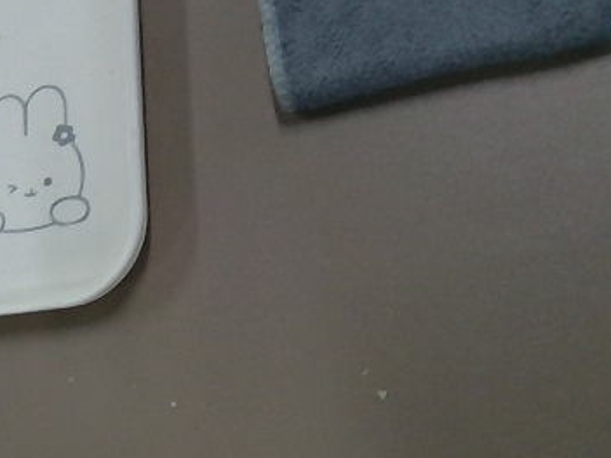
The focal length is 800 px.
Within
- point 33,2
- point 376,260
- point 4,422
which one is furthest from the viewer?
point 33,2

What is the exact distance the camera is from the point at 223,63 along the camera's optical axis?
325mm

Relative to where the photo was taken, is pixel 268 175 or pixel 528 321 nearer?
pixel 528 321

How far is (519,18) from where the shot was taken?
0.288 meters

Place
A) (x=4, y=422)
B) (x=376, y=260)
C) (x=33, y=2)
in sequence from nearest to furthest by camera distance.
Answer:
(x=376, y=260), (x=4, y=422), (x=33, y=2)

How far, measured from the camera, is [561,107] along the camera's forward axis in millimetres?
288

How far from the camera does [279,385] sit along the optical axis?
293 mm

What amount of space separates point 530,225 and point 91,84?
0.186 m

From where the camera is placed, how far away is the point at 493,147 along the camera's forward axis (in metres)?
0.291

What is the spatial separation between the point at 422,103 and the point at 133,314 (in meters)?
0.137

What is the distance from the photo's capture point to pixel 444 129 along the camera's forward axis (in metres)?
0.297

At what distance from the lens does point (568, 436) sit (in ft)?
0.873

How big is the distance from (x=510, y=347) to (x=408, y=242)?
0.050m

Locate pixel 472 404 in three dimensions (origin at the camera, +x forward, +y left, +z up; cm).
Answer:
(27.5, -5.6, -5.9)

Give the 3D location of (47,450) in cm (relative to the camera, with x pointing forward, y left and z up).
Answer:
(31.1, 10.3, -8.8)

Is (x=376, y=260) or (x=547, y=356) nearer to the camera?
(x=547, y=356)

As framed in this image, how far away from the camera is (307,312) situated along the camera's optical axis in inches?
11.65

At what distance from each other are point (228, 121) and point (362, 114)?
53 millimetres

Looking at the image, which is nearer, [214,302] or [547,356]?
[547,356]

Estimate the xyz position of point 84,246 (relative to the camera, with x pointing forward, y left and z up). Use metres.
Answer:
(0.323, 0.090, -0.007)

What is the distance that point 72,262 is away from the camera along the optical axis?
32.3cm

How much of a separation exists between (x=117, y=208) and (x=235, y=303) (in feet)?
0.213

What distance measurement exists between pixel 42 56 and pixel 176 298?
12.7 cm
